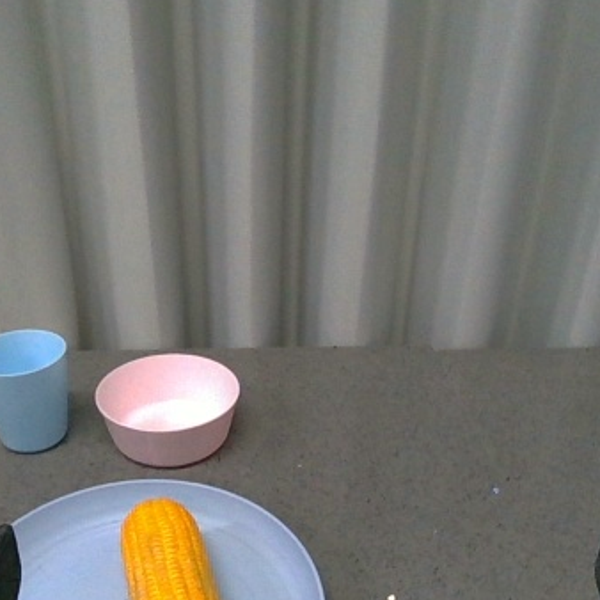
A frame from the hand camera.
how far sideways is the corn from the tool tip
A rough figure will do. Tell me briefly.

Something like 0.04 meters left.

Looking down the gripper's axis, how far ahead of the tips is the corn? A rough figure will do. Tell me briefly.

Looks like 0.21 meters.

